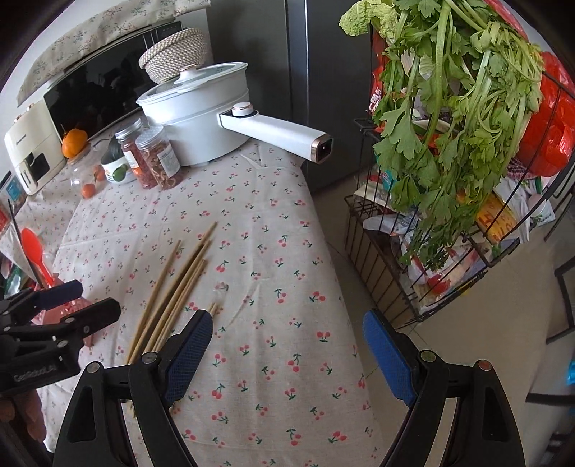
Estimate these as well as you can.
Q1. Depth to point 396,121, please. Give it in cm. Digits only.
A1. 11.4

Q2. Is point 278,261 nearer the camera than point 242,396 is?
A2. No

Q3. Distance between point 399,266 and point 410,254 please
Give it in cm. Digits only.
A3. 16.0

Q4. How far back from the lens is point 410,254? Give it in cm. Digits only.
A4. 21.6

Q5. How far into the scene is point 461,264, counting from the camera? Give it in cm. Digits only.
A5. 23.7

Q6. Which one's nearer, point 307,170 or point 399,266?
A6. point 399,266

